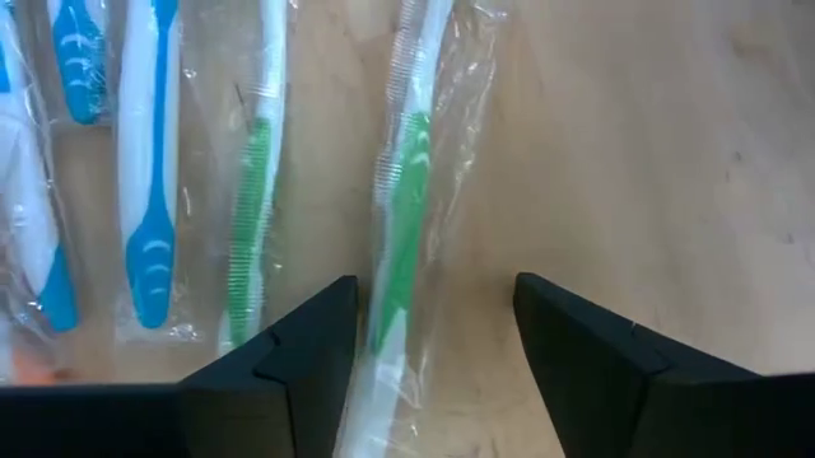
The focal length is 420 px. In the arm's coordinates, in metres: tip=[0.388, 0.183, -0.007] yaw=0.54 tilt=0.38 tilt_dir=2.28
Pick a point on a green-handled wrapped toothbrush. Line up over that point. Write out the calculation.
Green-handled wrapped toothbrush: pixel (406, 242)
Where the gripper would land: (445, 295)
Gap right in the image ≈ -0.009 m
Gap up in the image ≈ 0.014 m
Image right, in the arm's axes = (cos(yaw), sin(yaw)) = (cos(0.54), sin(0.54)) = (0.858, 0.514)
Image up, in the arm's axes = (-sin(yaw), cos(yaw)) = (-0.514, 0.858)
Move = gap right · image right + gap up · image up = -0.009 · (0.858, 0.514) + 0.014 · (-0.514, 0.858) = (-0.015, 0.007) m
Goal = tip + move = (0.388, 0.183) + (-0.015, 0.007) = (0.373, 0.190) m
Distance to move = √((-0.015)² + 0.007²) = 0.017 m
Lined up before moving (within 0.02 m)? 0.017 < 0.02, so yes
